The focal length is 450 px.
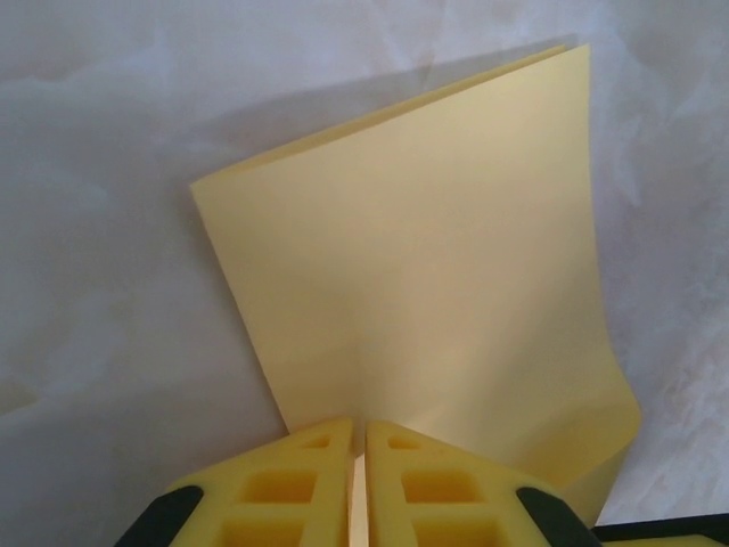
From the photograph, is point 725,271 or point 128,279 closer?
point 128,279

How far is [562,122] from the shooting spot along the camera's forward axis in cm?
10.6

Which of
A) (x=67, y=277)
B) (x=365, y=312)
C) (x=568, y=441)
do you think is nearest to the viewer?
(x=67, y=277)

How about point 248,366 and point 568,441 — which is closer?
point 248,366

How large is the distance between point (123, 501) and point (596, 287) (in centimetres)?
12.5

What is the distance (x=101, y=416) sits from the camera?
70 mm

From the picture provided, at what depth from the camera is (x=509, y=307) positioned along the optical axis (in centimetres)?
11.0

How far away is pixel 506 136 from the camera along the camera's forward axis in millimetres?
97

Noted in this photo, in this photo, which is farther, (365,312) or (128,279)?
(365,312)

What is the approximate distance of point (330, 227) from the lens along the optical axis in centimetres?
8.1

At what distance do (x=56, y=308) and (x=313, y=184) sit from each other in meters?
0.04

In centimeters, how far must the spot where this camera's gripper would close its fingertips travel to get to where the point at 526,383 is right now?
5.2

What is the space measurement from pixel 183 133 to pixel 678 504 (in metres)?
0.23

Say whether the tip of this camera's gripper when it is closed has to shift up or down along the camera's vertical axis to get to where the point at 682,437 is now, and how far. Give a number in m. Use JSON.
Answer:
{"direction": "down", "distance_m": 0.029}

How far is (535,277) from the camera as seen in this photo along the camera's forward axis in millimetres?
113

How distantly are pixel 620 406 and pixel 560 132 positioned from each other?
0.09 meters

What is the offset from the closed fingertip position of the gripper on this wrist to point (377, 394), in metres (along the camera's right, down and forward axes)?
(0.004, -0.009, 0.001)

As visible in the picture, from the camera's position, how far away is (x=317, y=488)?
0.07 metres

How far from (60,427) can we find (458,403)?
8.1cm

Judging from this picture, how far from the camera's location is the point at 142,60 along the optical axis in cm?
6.3

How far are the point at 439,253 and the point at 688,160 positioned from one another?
0.10 m

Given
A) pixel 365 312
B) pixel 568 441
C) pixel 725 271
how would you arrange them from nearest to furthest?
pixel 365 312
pixel 568 441
pixel 725 271

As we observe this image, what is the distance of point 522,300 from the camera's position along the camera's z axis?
0.367 ft

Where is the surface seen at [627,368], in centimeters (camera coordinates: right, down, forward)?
(8.8, 3.0, 14.5)

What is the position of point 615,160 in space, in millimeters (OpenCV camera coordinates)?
(70, -32, 121)

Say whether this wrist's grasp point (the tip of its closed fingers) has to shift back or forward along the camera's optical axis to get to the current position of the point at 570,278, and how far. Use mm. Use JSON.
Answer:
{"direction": "forward", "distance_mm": 26}

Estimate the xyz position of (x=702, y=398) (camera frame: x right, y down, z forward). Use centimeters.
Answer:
(13.8, 4.8, 17.8)
